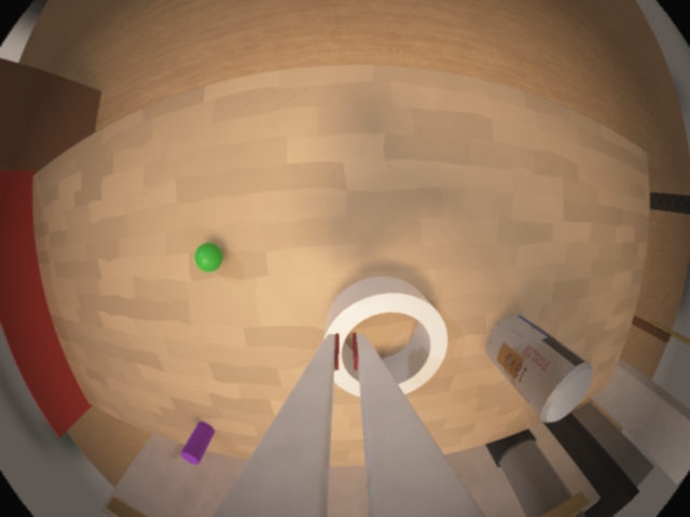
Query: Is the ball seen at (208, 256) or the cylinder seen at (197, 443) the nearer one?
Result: The ball
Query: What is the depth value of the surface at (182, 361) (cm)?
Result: Roughly 25.4 centimetres
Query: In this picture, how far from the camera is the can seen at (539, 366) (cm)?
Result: Roughly 15.8 centimetres
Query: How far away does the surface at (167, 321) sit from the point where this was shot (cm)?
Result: Roughly 24.2 centimetres
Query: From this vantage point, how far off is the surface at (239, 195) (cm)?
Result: Roughly 21.6 centimetres
